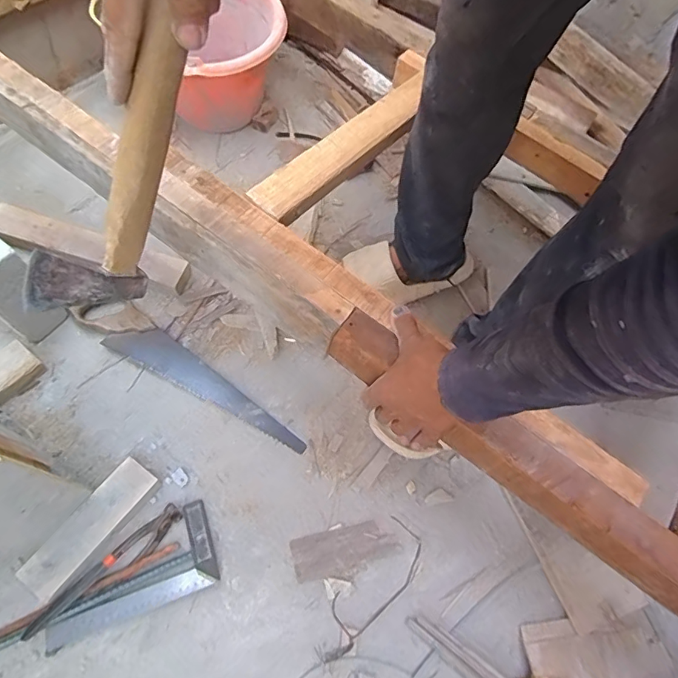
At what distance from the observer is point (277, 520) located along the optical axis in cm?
71.3

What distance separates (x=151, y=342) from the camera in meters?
0.805

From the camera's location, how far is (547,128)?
79.8 centimetres

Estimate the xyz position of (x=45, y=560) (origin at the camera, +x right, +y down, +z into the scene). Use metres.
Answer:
(-0.385, 0.289, 0.627)

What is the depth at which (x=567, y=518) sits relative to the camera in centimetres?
50.7

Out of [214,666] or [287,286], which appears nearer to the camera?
[287,286]

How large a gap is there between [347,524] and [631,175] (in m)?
0.571

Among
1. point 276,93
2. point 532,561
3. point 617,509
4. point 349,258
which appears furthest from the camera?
point 276,93

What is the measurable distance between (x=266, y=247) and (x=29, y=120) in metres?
0.367

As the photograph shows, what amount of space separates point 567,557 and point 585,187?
0.583 m

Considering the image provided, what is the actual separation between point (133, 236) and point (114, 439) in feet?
1.499

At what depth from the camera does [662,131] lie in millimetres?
395

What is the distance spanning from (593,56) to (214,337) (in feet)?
2.913

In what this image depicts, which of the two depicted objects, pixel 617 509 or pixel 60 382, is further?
pixel 60 382

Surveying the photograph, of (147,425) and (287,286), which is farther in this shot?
(147,425)

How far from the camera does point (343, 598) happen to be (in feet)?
2.200

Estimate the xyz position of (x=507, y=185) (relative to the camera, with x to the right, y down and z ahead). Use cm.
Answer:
(35.8, -32.5, 101.7)

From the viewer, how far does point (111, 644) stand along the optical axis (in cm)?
63.2

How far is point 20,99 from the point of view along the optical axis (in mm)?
613

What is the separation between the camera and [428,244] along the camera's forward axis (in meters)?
0.765

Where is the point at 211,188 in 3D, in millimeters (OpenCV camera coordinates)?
(-160, -188, 600)

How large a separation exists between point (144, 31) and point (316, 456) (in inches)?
23.53

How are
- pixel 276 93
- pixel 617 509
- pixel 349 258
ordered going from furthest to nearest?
pixel 276 93
pixel 349 258
pixel 617 509
